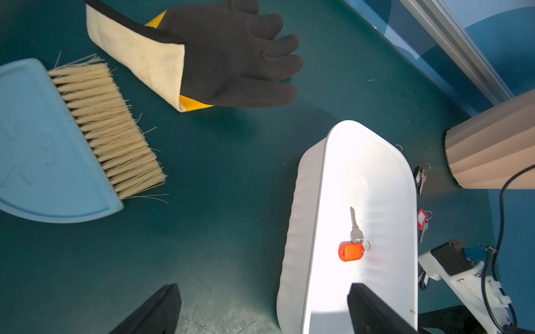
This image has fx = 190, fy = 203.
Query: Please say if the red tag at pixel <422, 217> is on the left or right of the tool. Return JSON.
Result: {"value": "right"}
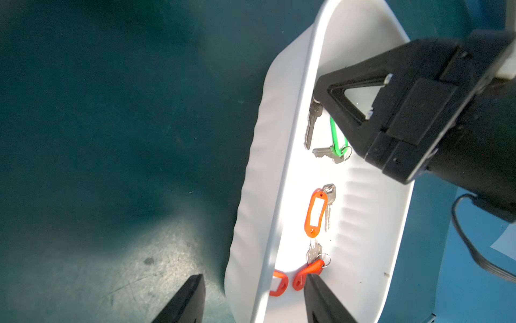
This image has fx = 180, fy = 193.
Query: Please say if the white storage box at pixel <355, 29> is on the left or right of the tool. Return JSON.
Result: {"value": "right"}
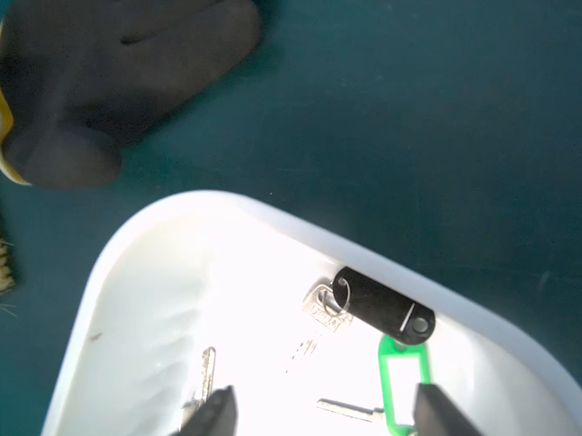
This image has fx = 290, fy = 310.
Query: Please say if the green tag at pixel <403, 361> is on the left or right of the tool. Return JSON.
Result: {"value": "right"}
